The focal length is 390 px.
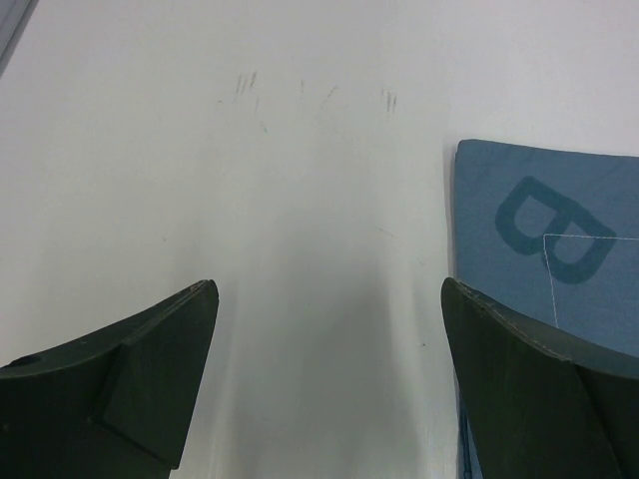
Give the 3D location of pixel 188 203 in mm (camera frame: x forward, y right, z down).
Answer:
(217, -76, -21)

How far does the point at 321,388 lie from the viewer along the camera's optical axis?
17.6 cm

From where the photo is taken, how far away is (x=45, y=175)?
227mm

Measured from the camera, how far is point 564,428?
0.232 ft

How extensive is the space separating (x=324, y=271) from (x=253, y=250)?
39mm

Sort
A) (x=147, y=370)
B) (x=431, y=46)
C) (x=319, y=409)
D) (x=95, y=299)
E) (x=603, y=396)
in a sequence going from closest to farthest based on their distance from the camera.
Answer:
(x=603, y=396) < (x=147, y=370) < (x=319, y=409) < (x=95, y=299) < (x=431, y=46)

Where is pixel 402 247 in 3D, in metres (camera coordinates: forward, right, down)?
(0.203, 0.041, 0.004)

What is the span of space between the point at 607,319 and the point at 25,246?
30.1 cm

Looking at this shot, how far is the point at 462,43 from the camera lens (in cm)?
26.2

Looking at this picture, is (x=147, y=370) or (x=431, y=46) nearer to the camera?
(x=147, y=370)

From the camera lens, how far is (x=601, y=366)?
0.223 feet

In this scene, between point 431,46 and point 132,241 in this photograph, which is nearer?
point 132,241

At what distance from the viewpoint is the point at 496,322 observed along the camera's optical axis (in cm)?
10.0

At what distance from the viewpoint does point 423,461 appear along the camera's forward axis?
0.536 ft

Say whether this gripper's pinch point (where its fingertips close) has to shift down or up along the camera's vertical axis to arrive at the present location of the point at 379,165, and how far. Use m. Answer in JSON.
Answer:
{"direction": "up", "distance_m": 0.062}

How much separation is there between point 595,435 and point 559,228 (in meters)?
0.167

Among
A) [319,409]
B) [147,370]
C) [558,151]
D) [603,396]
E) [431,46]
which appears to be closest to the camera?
[603,396]

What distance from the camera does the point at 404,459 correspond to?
0.164 m

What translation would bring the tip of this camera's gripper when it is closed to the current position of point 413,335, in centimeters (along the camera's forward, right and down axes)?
(3.6, 4.1, 2.6)

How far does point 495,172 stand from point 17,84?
1.015 ft

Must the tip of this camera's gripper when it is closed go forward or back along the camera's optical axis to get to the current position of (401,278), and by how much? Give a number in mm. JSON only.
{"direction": "forward", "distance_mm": 47}

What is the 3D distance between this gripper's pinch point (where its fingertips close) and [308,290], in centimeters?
4.7

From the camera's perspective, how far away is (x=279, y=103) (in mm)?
244

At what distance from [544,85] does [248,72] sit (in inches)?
7.53

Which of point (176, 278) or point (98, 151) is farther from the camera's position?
point (98, 151)

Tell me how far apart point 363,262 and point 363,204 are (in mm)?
34

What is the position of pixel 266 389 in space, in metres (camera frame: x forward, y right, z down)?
(0.177, -0.027, 0.068)
